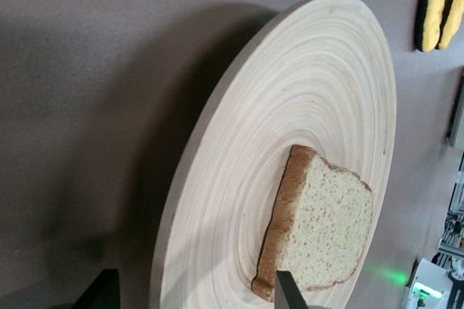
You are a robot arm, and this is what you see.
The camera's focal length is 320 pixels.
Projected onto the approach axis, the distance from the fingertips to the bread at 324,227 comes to 10.4 centimetres.
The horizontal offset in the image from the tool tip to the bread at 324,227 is 10.2 centimetres right.
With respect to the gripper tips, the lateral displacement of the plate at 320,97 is 9.0 centimetres right.
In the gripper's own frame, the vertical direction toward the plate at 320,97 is up.
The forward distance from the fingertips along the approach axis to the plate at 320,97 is 8.7 centimetres.
